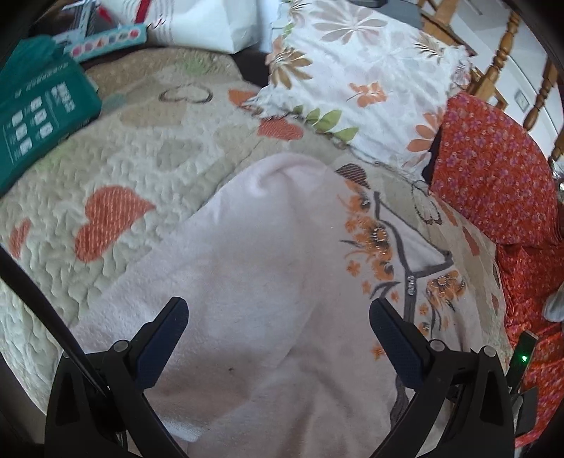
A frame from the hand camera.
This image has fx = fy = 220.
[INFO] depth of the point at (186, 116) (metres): 0.294
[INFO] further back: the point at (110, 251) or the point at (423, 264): point at (423, 264)
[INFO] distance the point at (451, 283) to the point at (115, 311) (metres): 0.420
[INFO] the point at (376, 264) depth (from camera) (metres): 0.248
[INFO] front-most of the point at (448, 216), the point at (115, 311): point at (115, 311)
